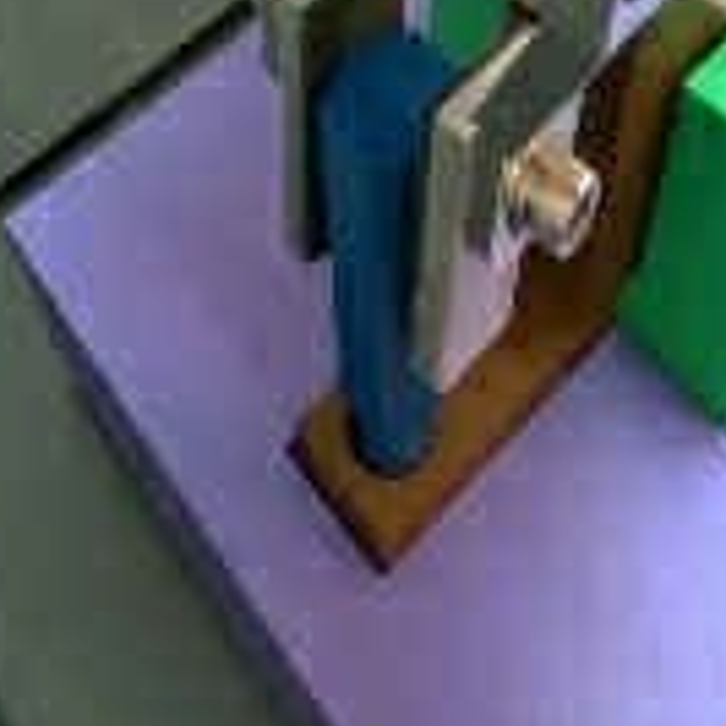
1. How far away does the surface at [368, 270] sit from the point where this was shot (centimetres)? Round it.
14 centimeters
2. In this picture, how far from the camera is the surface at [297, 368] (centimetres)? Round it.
21 centimeters
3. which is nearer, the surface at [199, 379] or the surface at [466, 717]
the surface at [466, 717]
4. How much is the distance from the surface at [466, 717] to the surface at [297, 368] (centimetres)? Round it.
8 centimeters
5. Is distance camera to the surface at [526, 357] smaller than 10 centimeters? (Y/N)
N
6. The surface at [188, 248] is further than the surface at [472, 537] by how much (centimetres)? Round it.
4 centimeters
